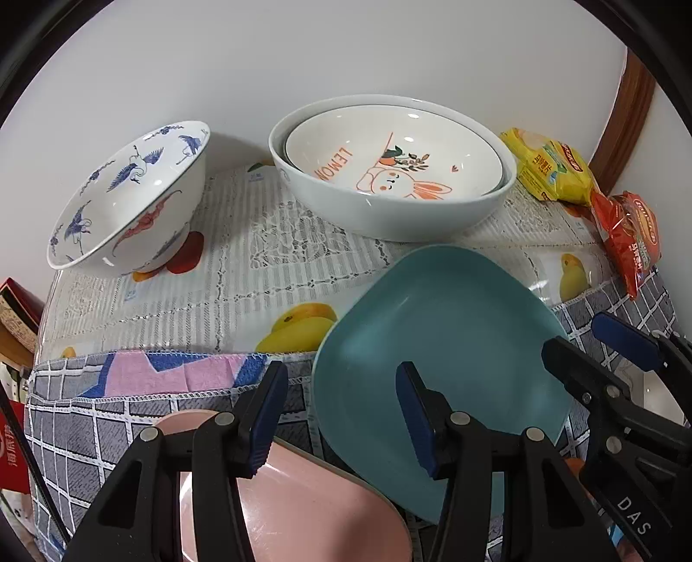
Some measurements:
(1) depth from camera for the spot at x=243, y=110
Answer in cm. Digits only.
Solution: 21.4
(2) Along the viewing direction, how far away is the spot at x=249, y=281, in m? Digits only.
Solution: 0.186
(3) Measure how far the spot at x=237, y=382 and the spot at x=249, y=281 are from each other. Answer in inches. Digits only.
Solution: 3.1
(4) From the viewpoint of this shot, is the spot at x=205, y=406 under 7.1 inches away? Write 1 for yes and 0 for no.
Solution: 1
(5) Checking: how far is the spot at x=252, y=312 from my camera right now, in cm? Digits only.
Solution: 17.3
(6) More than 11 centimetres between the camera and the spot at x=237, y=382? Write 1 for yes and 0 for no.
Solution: 1
